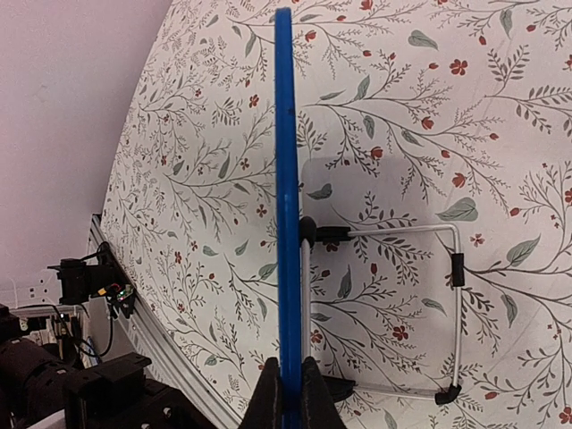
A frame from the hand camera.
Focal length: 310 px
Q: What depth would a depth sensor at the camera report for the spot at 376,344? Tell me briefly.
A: 25.0 cm.
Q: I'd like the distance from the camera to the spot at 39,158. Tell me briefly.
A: Estimated at 52.7 cm.
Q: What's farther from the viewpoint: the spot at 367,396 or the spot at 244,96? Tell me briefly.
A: The more distant is the spot at 244,96.
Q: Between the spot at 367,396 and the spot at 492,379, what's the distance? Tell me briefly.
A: They're about 11.8 cm apart.
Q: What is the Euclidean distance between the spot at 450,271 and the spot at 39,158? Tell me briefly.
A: About 77.8 cm, straight-line.
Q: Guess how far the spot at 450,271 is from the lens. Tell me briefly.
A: Its depth is about 21.7 cm.
